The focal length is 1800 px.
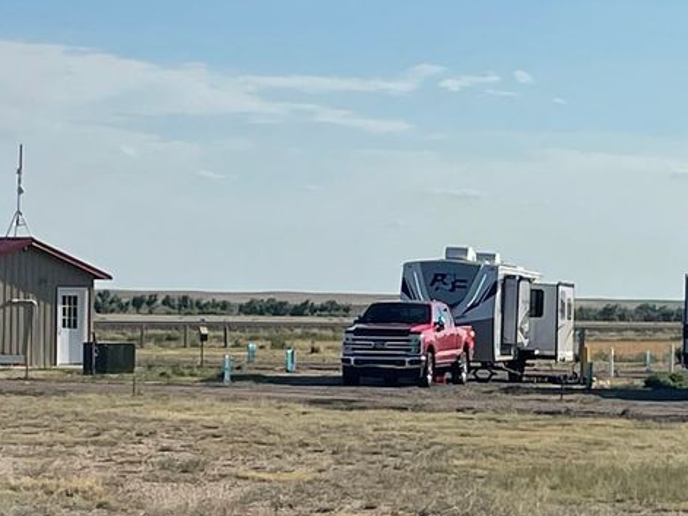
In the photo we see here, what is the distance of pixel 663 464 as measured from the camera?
19.8 meters

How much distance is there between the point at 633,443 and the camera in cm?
2330

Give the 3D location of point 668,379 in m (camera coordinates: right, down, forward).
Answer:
(7.12, 2.66, 39.22)

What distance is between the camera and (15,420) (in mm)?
26078

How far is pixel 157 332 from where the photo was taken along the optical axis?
80.6 m

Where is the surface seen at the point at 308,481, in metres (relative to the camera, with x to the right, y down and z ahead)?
(-0.36, 2.27, 18.30)

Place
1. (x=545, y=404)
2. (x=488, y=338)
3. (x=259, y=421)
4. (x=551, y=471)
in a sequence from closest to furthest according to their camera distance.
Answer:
(x=551, y=471), (x=259, y=421), (x=545, y=404), (x=488, y=338)

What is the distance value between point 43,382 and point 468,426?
13271mm

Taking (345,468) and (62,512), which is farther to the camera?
(345,468)

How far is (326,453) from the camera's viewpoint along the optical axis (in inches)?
844

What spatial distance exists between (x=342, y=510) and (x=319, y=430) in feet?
29.2

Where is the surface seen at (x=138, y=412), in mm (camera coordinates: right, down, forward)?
(-3172, 2395, 28013)

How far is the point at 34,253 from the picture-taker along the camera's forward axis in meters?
43.0

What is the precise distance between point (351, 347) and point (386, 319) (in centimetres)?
108

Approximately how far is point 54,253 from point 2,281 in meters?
1.69

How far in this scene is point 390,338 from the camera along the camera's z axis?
3586cm

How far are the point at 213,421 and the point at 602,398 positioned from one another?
1014cm

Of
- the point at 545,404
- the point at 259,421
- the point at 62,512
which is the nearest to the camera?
the point at 62,512

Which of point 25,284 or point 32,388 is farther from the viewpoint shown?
point 25,284

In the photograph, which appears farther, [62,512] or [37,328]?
[37,328]

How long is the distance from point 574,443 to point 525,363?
18569 millimetres

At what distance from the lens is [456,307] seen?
127 feet

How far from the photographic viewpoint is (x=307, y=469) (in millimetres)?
19524
